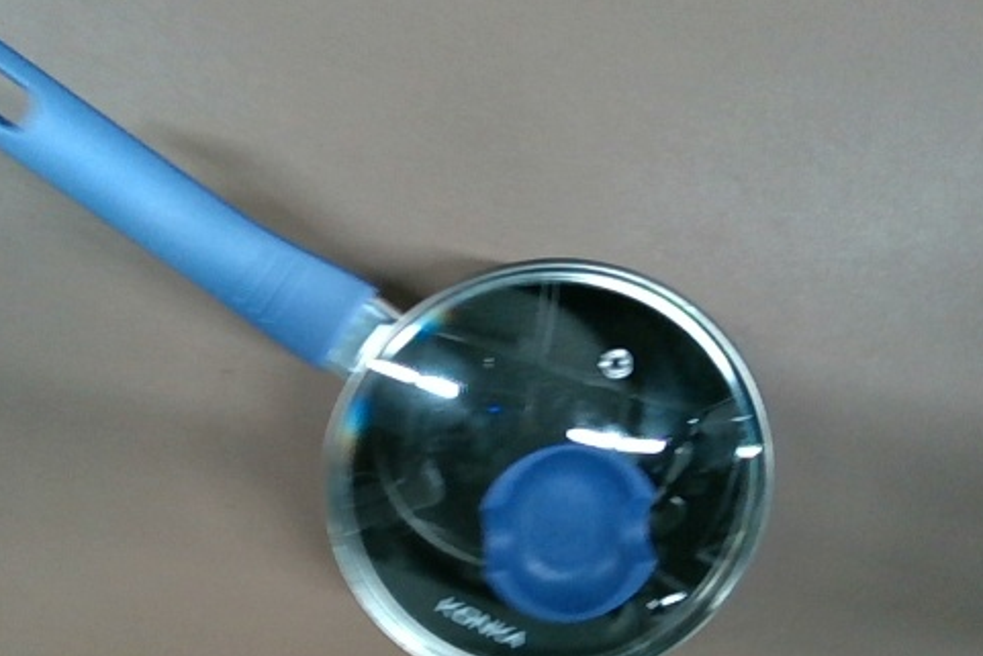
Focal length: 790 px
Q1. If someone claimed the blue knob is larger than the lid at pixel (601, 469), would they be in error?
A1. Yes.

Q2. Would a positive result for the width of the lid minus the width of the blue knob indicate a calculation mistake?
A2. No.

